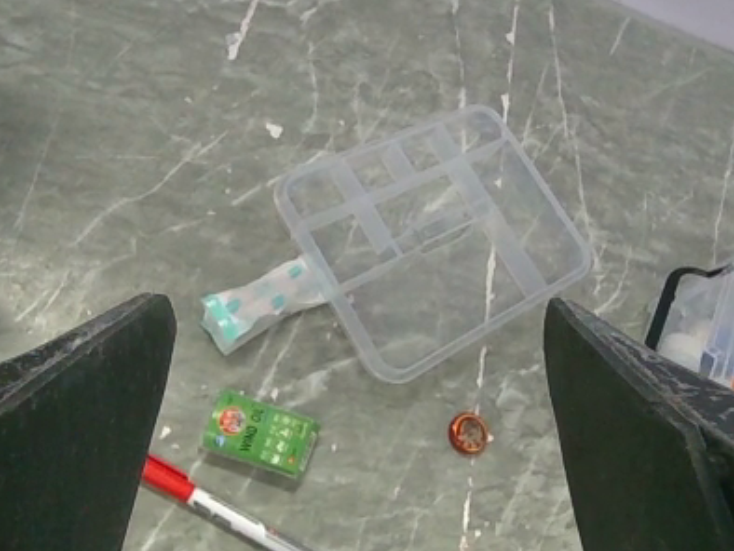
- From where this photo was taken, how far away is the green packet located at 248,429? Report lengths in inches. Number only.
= 16.1
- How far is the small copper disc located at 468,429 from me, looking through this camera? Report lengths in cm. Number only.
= 47.3
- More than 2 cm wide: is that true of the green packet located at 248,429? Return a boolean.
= True
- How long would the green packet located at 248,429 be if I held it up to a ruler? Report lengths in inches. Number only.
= 2.3
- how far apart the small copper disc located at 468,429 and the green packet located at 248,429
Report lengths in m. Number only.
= 0.147
